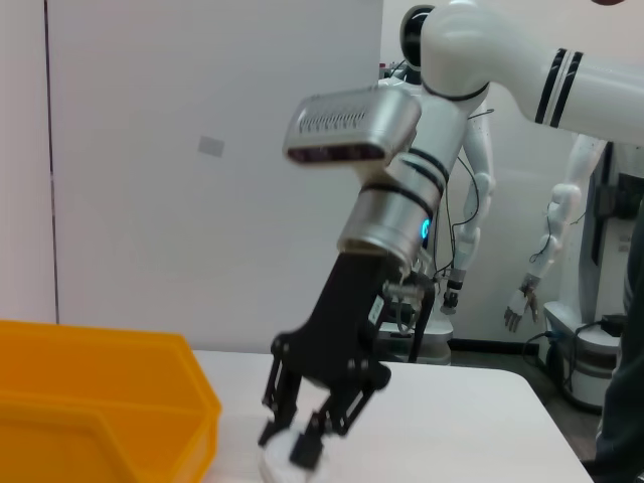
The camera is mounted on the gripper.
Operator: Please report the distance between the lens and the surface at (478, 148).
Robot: Around 2226 mm.
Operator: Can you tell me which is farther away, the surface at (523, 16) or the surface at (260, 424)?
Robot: Probably the surface at (523, 16).
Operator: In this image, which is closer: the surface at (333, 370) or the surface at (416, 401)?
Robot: the surface at (333, 370)
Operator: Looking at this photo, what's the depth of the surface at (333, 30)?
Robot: I'd say 710 mm.
